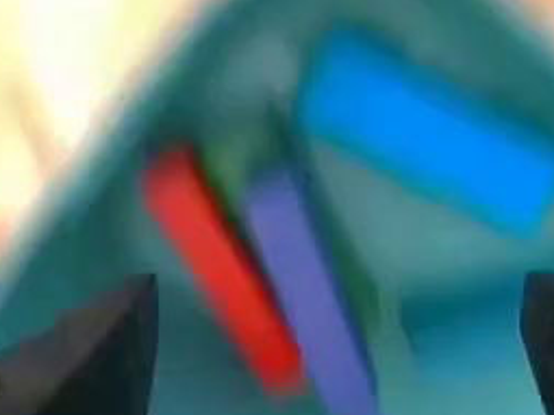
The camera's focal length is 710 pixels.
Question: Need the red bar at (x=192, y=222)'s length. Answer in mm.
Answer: 82 millimetres

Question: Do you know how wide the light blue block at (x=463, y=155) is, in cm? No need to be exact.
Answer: 3 centimetres

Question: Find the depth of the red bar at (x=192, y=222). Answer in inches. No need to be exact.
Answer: 8 inches

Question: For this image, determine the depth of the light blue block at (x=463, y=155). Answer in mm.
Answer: 191 millimetres

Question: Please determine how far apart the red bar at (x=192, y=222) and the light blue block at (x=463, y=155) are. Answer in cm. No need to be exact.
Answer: 8 centimetres

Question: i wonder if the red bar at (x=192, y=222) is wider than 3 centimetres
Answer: no

